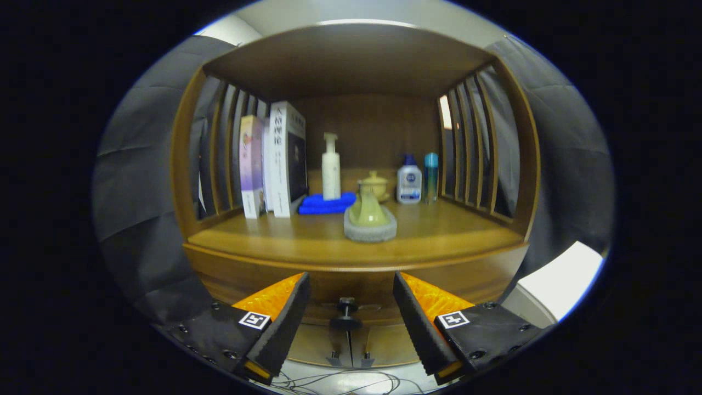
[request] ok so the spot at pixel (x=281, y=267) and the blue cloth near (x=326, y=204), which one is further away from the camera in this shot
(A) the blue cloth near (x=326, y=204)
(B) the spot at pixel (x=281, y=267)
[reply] A
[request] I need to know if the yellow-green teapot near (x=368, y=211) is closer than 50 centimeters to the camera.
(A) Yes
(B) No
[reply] A
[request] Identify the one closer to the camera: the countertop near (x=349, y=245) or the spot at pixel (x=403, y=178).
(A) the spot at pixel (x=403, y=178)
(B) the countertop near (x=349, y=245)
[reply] B
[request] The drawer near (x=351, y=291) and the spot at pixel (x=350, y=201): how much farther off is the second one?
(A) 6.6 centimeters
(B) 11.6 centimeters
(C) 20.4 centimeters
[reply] C
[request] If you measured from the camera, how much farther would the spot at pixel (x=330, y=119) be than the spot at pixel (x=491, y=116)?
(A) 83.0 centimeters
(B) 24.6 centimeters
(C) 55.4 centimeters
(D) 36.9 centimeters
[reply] B
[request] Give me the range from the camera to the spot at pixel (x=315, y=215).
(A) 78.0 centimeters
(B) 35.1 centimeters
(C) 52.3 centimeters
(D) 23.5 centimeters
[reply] B
